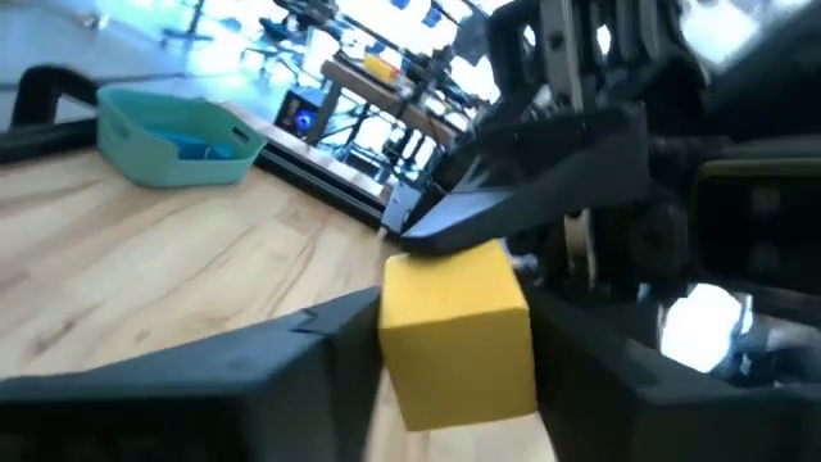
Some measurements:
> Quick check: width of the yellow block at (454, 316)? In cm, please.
3.1cm
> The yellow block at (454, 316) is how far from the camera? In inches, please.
3.3in
